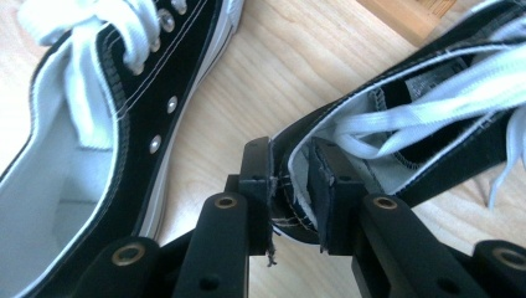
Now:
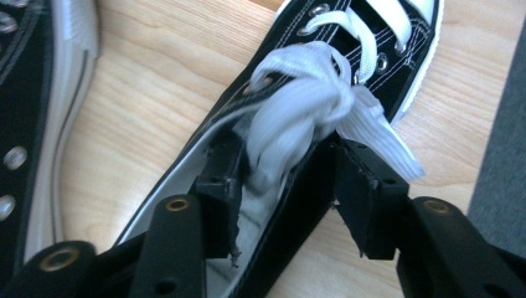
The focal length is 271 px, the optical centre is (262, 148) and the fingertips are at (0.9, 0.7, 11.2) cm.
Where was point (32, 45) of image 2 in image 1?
[206, 12]
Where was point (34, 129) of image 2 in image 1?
[186, 84]
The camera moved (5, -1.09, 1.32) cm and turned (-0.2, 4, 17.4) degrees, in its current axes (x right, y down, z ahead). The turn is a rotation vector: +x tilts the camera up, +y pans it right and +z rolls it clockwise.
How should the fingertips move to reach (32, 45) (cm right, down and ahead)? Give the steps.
In image 1: (206, 12)
Lens distortion: small
Corrected for the turn = (206, 12) rotated by (0.2, -4, -17.4) degrees = (147, 34)
Parallax in x = 147 − 32 = 115 px
Pixels from centre = 147 − 262 = -115 px
Depth = (focal length × move right − pixels from centre × move ahead) / parallax = (271 × 5 − (-115) × 1.32) / 115 = (1355 − (-151.8)) / 115 = 1506.8 / 115 = 13.1 cm
Right of the camera = (x − centre x) × depth / focal length = (32 − 262) × 13.1 / 271 = -11.1 cm
Down from the camera = (y − centre y) × depth / focal length = (45 − 148) × 13.1 / 271 = -5.0 cm
Offset = (right, down, depth) − fingertips = (-11.1, -5.0, 13.1) − (0.9, 0.7, 11.2) = (-12.0, -5.7, 1.9) cm
Between the fingers? no
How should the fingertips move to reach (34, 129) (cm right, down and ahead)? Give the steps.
In image 1: (186, 84)
Lens distortion: small
Corrected for the turn = (186, 84) rotated by (0.2, -4, -17.4) degrees = (149, 111)
Parallax in x = 149 − 34 = 115 px
Pixels from centre = 149 − 262 = -113 px
Depth = (focal length × move right − pixels from centre × move ahead) / parallax = (271 × 5 − (-113) × 1.32) / 115 = (1355 − (-149.16)) / 115 = 1504.16 / 115 = 13.1 cm
Right of the camera ≈ -11.2 cm
Down from the camera ≈ -0.9 cm
Offset = (right, down, depth) − fingertips = (-11.2, -0.9, 13.1) − (0.9, 0.7, 11.2) = (-12.1, -1.6, 1.9) cm
Between the fingers? no
